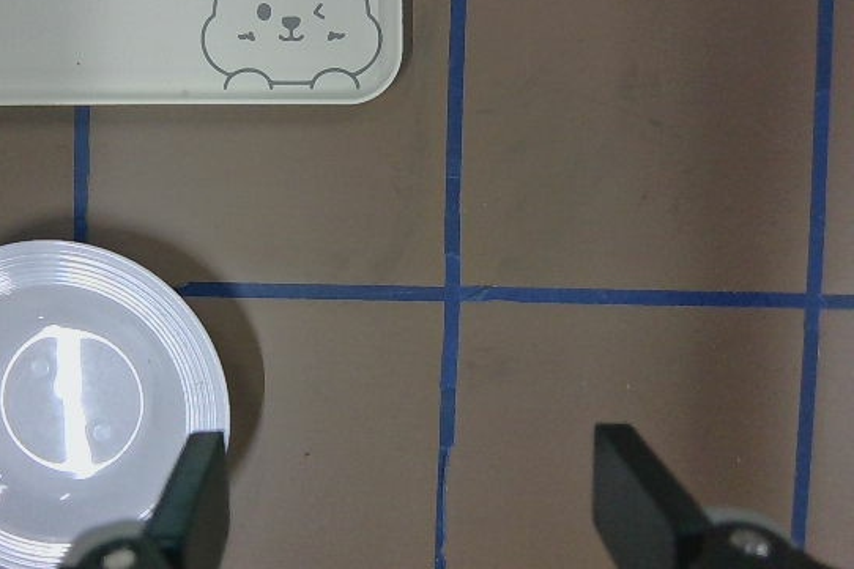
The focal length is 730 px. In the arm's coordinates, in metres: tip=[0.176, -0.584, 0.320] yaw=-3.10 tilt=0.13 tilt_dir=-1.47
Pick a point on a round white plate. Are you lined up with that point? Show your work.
Round white plate: pixel (51, 375)
Where the gripper would land: (378, 286)
Gap right in the image ~ -0.215 m
Gap up in the image ~ -0.054 m
Image right, in the arm's axes = (cos(yaw), sin(yaw)) = (cos(-3.10), sin(-3.10)) = (-0.999, -0.042)
Image up, in the arm's axes = (-sin(yaw), cos(yaw)) = (0.042, -0.999)
Move = gap right * image right + gap up * image up = -0.215 * (-0.999, -0.042) + (-0.054) * (0.042, -0.999) = (0.213, 0.063) m
Goal = tip + move = (0.176, -0.584) + (0.213, 0.063) = (0.389, -0.521) m
Distance to move = sqrt(0.213**2 + 0.063**2) = 0.222 m
Lined up (within 0.02 m)? 0.222 >= 0.02, so no
